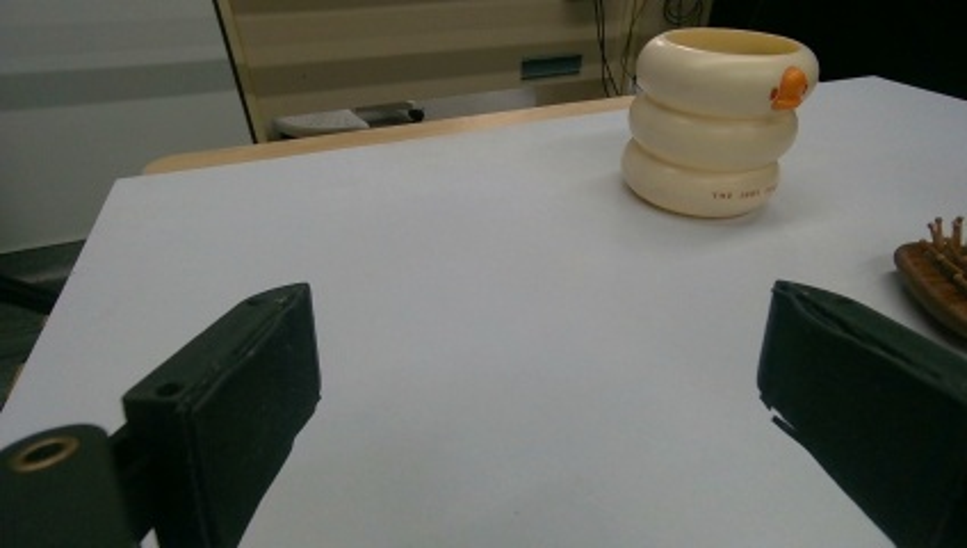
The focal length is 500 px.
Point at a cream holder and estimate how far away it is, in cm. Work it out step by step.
Position in the image: (726, 78)
Edge pixels: (630, 109), (795, 134)
Apparent size = sqrt((795 - 630)**2 + (134 - 109)**2) = 167 px
True size ~ 9.8 cm
Depth = focal length * true size / apparent size = 500 * 9.8 / 167 = 29.3 cm
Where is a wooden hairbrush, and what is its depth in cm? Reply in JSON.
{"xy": [931, 261], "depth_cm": 25.3}
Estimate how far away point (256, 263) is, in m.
0.283
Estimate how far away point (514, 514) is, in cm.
16.5
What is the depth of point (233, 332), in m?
0.073
